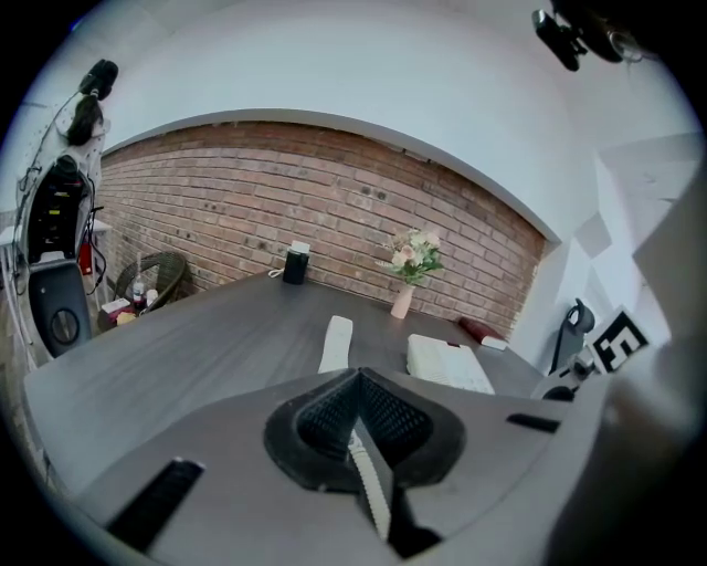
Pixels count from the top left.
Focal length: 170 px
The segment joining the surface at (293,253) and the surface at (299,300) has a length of 19 cm.
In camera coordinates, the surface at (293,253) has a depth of 57 cm.
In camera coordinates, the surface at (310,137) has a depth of 60 cm.
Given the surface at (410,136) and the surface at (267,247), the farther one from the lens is the surface at (267,247).
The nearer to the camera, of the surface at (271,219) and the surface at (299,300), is the surface at (299,300).
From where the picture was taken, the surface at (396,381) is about 8 cm away.
